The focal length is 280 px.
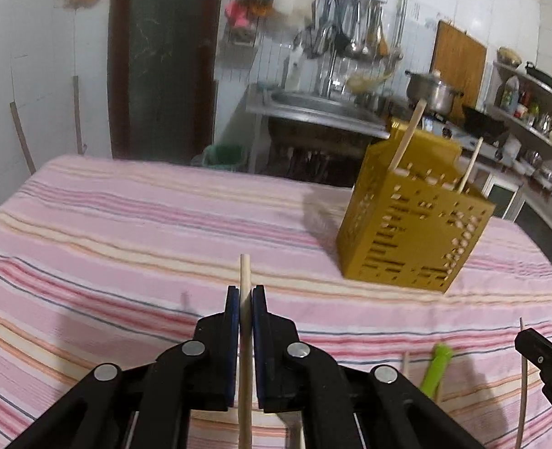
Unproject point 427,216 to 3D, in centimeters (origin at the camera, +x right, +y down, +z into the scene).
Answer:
(15.3, -0.8, 25.3)

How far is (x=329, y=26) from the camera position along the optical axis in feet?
3.517

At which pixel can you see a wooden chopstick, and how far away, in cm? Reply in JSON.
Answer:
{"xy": [244, 391], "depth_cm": 10.1}

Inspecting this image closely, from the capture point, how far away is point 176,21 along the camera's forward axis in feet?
3.686

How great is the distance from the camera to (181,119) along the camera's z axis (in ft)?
4.790

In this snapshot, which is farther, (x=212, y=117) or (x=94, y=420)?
(x=212, y=117)

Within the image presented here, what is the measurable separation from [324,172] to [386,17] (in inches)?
37.84

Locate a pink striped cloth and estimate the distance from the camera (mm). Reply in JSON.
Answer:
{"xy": [109, 245], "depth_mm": 261}

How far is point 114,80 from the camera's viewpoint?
4.144 ft

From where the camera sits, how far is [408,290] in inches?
11.85

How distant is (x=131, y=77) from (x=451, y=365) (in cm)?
174.0

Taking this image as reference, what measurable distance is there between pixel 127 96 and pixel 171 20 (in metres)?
0.518

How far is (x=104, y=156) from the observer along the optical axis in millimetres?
1528

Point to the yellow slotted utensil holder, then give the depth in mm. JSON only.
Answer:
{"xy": [414, 227], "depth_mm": 260}

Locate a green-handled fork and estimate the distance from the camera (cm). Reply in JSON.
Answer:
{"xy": [434, 371], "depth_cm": 20.2}

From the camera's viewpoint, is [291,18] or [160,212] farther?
[291,18]

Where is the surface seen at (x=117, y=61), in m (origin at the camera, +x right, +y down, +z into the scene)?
(-0.863, -0.926, 1.202)

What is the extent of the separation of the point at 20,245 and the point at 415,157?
1.534 ft

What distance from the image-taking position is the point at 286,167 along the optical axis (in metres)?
1.286

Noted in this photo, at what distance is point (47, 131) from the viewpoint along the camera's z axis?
105.8 cm

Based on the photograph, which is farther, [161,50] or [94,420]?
[161,50]
